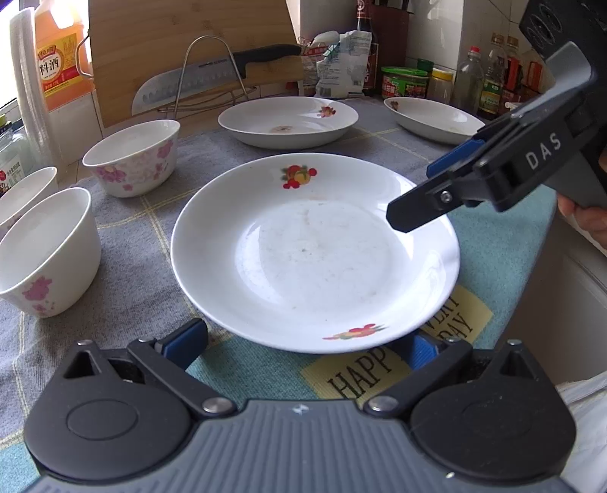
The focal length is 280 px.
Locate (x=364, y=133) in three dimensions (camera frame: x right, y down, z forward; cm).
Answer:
(9.1, -17.2, 36.6)

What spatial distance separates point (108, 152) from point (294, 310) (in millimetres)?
273

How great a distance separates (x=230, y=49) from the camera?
14.02 inches

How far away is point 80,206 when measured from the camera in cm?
16.8

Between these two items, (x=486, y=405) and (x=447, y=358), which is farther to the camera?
(x=447, y=358)

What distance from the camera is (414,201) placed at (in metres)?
0.128

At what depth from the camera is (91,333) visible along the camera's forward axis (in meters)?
0.140

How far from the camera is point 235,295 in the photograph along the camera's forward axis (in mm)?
156

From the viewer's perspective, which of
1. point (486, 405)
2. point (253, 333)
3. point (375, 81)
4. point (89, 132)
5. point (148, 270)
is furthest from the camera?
point (375, 81)

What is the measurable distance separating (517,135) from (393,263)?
0.121 metres

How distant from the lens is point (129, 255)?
0.634ft

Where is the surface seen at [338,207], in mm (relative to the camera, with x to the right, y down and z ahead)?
(31, -39, 226)

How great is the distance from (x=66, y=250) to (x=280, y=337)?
0.450ft

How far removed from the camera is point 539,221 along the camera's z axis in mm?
233

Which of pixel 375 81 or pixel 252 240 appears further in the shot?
pixel 375 81

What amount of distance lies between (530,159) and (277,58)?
1.484ft

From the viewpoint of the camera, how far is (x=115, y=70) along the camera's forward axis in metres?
0.273

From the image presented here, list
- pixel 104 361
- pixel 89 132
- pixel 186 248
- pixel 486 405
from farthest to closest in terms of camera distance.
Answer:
pixel 89 132 > pixel 186 248 > pixel 104 361 > pixel 486 405

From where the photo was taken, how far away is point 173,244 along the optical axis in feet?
0.507

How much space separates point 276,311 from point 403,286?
78mm

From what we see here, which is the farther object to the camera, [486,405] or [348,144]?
[348,144]

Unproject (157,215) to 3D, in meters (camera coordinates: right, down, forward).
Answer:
(-0.128, -0.035, 0.229)

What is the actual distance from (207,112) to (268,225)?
0.364 metres
